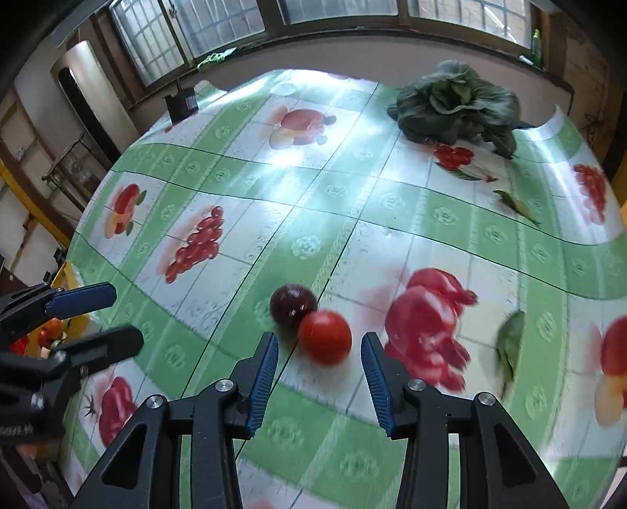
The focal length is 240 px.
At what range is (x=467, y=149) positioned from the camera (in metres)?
0.220

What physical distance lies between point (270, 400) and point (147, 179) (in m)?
0.336

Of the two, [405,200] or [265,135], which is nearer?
[405,200]

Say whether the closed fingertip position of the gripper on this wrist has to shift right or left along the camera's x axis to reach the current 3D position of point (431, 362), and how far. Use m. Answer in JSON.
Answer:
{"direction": "right", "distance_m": 0.070}

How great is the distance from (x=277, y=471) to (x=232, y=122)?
0.395 m

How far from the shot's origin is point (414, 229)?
0.178 meters

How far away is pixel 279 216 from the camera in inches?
8.27

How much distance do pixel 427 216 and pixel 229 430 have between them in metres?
0.197

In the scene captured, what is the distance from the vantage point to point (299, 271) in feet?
0.584

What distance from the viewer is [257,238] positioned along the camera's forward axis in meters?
0.202

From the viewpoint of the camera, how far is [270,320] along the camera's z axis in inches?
6.41

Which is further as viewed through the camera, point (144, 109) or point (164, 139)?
point (144, 109)

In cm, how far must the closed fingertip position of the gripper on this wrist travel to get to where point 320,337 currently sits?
0.5

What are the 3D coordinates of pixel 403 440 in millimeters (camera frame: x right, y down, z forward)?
(51, 95, 110)

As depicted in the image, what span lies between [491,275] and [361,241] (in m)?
0.107

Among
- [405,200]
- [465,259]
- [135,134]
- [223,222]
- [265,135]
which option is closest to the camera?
[465,259]

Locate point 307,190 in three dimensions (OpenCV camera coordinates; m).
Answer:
(-0.008, -0.083, 0.220)

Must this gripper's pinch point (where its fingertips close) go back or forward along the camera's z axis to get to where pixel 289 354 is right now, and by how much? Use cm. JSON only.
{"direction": "forward", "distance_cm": 2.0}

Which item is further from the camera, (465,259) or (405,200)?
(405,200)

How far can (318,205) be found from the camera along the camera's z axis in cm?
20.8

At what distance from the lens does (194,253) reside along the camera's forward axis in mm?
210

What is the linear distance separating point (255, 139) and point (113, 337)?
28.4 centimetres

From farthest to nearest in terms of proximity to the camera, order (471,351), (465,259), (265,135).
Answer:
(265,135), (465,259), (471,351)

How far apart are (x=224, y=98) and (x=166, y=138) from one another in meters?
0.115

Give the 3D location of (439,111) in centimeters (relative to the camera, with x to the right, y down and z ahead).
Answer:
(13.1, -17.7, 18.6)

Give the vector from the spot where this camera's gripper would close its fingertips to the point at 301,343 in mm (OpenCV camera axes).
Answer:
(-9, 2, 8)

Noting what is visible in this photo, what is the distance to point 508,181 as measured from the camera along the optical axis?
0.187m
